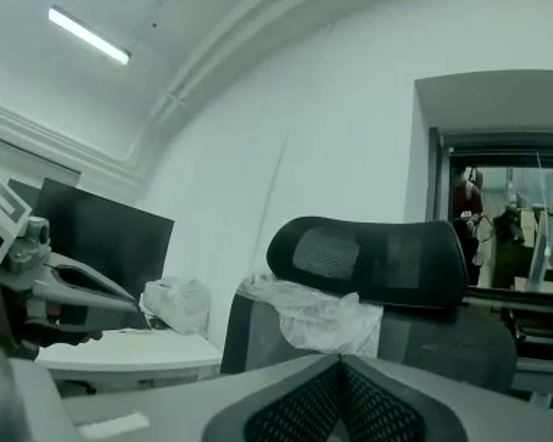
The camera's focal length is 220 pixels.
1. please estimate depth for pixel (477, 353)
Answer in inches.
6.7 in.
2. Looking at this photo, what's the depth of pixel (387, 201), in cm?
50.1 cm.
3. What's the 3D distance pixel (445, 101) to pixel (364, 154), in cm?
37.5 cm.
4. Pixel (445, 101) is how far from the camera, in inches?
22.1 in.
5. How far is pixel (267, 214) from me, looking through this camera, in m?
0.867 m.
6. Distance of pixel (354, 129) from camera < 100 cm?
Yes.
